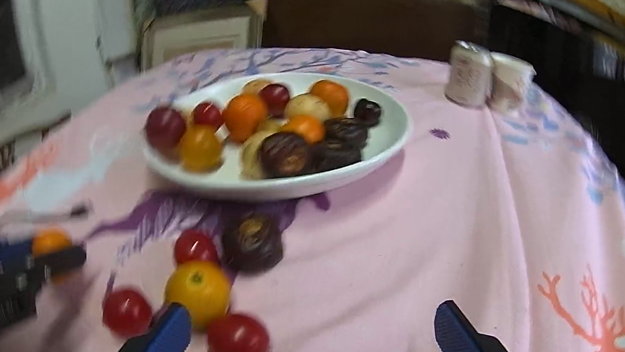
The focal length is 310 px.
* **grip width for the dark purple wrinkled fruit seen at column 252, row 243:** 3.7 cm
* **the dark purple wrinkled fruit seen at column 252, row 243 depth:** 17.9 cm
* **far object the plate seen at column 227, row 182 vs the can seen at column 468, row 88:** the can
